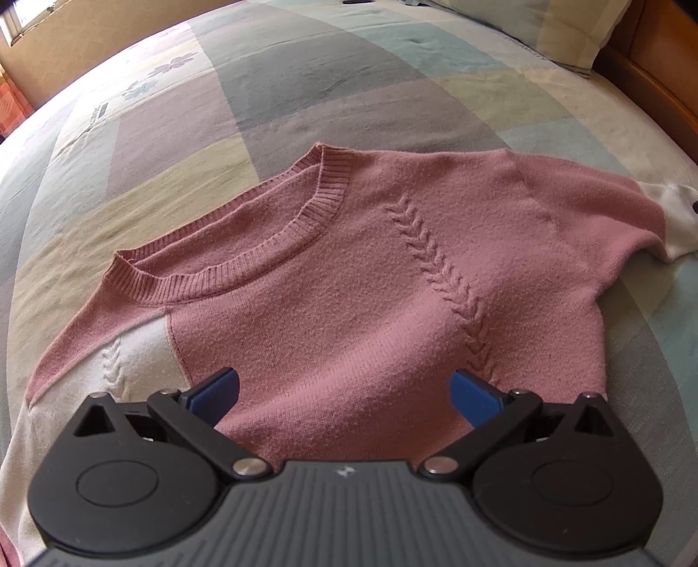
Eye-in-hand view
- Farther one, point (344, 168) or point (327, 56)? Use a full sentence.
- Of point (344, 168) and point (327, 56), the one farther from the camera is point (327, 56).
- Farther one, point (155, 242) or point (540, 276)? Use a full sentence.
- Of point (155, 242) and point (540, 276), the one farther from the camera is point (155, 242).
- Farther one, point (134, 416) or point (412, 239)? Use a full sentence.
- Of point (134, 416) and point (412, 239), the one farther from the camera is point (412, 239).
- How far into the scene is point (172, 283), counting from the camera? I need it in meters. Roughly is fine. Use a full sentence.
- In camera coordinates, point (172, 283) has a depth of 0.22 m.
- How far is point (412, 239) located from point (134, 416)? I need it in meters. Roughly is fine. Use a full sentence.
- The straight-line distance between point (412, 239) and point (134, 416) is 0.19 m.
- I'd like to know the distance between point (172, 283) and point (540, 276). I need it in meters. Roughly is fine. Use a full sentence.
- The actual distance between point (172, 283) and point (540, 276) is close to 0.26 m.
